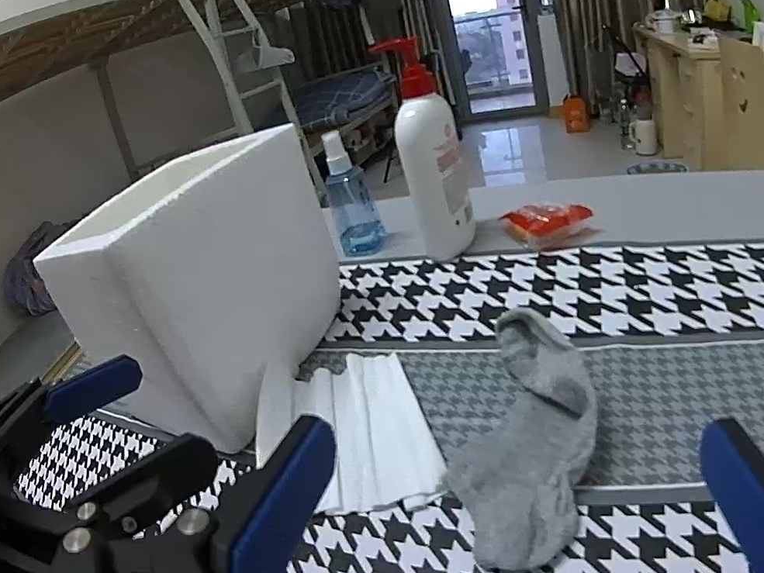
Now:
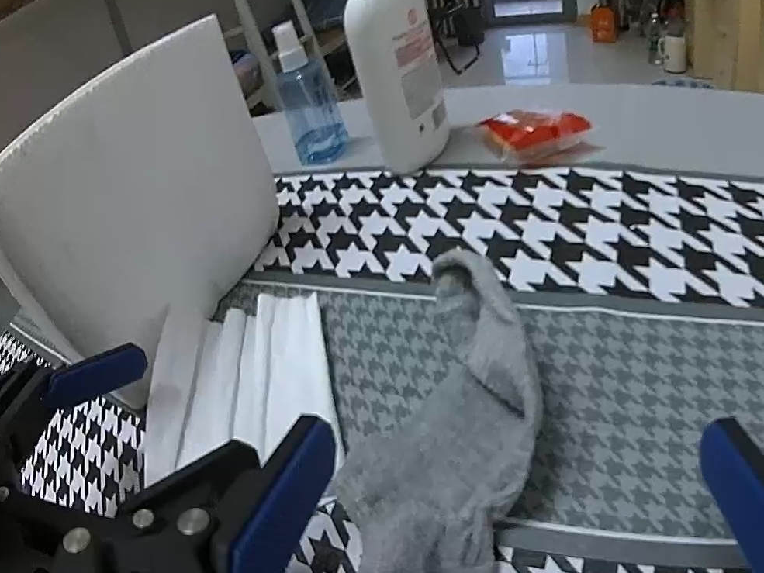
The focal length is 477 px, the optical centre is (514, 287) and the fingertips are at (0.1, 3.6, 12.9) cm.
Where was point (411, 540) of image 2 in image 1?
[515, 506]
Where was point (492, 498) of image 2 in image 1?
[572, 463]
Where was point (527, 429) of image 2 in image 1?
[590, 421]
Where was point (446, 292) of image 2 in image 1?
[509, 340]
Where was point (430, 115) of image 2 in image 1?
[463, 211]
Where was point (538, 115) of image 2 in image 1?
[550, 207]
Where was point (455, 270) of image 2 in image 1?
[515, 323]
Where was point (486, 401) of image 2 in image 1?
[550, 411]
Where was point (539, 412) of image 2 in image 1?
[597, 408]
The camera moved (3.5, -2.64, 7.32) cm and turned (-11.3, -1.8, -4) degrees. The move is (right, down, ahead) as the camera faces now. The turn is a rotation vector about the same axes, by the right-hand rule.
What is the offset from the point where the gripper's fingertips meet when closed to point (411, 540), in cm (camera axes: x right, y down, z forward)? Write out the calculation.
Match in image 1: (515, 506)
Lens distortion: noticeable, but triangulation still works here
With the camera's turn undone = (515, 506) rotated by (11.3, 1.8, 4) degrees = (518, 400)
Parallax in y = 400 - 540 = -140 px
Pixels from centre = 400 - 287 = 113 px
Depth = (focal length * move down - pixels from centre * move ahead) / parallax = (477 * (-2.64) - 113 * 7.32) / (-140) = (-1259.28 - 827.16) / (-140) = -2086.44 / (-140) = 14.9 cm
Right of the camera: about -3.7 cm
Down from the camera: about 9.0 cm
Offset = (right, down, depth) - fingertips = (-3.7, 9.0, 14.9) - (0.1, 3.6, 12.9) = (-3.8, 5.4, 2.0) cm
Would closing now pinch that exact spot? no
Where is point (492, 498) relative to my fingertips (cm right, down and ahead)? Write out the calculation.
Match in image 1: (572, 463)
Lens distortion: small
With the camera's turn undone = (572, 463) rotated by (11.3, 1.8, 4) degrees = (575, 367)
Parallax in y = 367 - 498 = -131 px
Pixels from centre = 367 - 287 = 80 px
Depth = (focal length * move down - pixels from centre * move ahead) / parallax = (477 * (-2.64) - 80 * 7.32) / (-131) = (-1259.28 - 585.6) / (-131) = -1844.88 / (-131) = 14.1 cm
Right of the camera: about -0.7 cm
Down from the camera: about 6.7 cm
Offset = (right, down, depth) - fingertips = (-0.7, 6.7, 14.1) - (0.1, 3.6, 12.9) = (-0.8, 3.1, 1.2) cm
Would closing now pinch that exact spot? no
